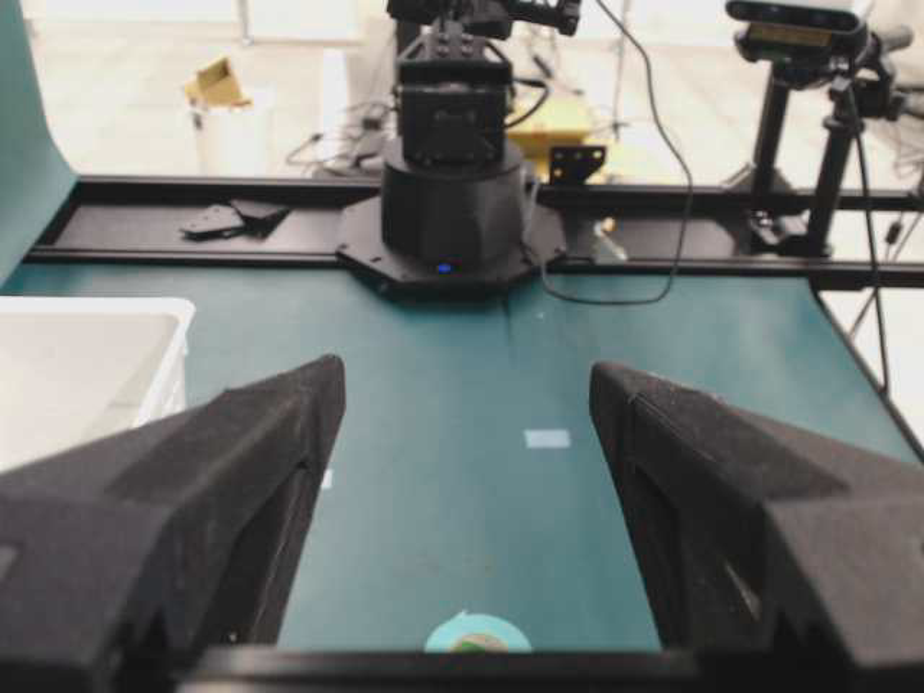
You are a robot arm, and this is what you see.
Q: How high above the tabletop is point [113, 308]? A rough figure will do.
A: ~4 inches
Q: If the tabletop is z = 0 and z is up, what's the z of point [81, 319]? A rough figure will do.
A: ~4 inches
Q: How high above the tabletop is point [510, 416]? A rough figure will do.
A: ~0 inches
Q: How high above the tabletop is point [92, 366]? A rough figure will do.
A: ~3 inches
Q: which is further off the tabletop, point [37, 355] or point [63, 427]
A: point [37, 355]
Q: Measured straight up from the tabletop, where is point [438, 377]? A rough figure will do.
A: ~0 inches
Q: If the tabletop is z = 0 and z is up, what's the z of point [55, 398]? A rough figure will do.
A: ~2 inches
